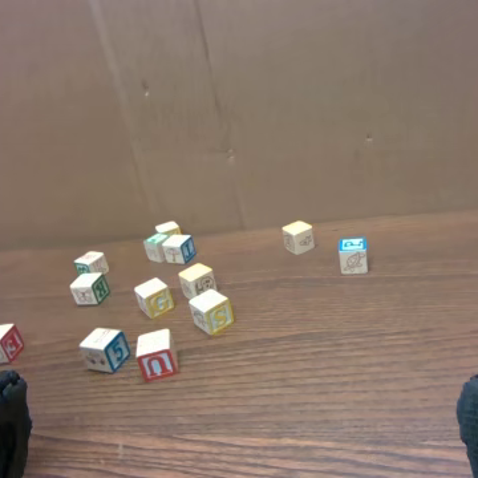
### In a horizontally flipped copy of this photo, which side would the blue-faced cube near x=353, y=244 be on compared with the cream cube near x=211, y=311, left or right?
A. right
B. left
B

### Does the blue-faced cube near x=353, y=244 come after or before the image centre in a right-to-left scan?
A. before
B. after
A

